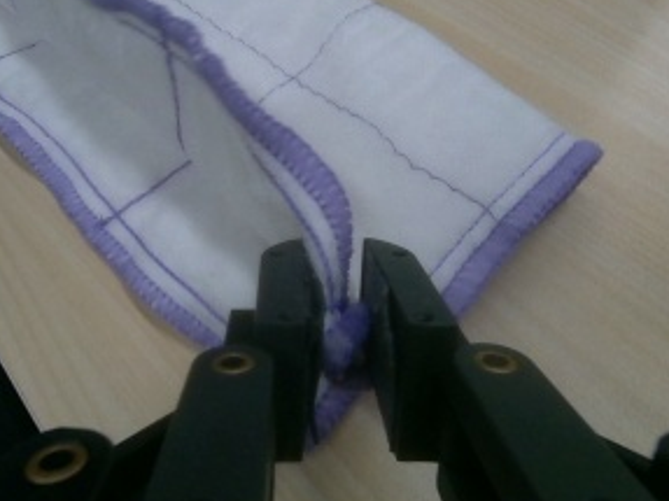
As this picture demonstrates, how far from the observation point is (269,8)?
0.18 meters

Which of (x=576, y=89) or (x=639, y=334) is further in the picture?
(x=576, y=89)

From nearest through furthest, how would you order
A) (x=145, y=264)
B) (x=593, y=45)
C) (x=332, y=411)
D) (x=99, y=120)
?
1. (x=332, y=411)
2. (x=145, y=264)
3. (x=99, y=120)
4. (x=593, y=45)

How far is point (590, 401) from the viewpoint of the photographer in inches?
5.03

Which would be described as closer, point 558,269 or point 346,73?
point 558,269

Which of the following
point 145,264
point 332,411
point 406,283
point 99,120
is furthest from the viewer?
point 99,120

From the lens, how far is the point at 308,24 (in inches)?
7.08

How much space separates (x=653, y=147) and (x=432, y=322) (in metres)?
0.13

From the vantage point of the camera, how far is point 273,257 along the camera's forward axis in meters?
0.10

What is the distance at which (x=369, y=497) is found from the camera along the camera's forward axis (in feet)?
0.38

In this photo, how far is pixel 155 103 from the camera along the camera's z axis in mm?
161

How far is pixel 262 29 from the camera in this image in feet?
0.58

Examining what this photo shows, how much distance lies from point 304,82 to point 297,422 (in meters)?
0.13

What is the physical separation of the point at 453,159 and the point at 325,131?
4.0 cm

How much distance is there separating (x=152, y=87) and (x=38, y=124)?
0.143 ft

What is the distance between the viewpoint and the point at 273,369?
0.239ft

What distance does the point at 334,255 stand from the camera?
102mm

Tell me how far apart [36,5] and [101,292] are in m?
0.12

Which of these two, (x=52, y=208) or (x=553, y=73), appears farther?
(x=553, y=73)

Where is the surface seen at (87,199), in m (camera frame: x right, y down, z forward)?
(-0.077, -0.016, 0.150)

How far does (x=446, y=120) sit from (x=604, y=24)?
8.6cm

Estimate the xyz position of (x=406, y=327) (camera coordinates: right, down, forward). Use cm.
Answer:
(1.0, 1.1, 7.5)

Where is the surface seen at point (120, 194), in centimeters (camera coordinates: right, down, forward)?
(-6.6, -1.7, 14.9)
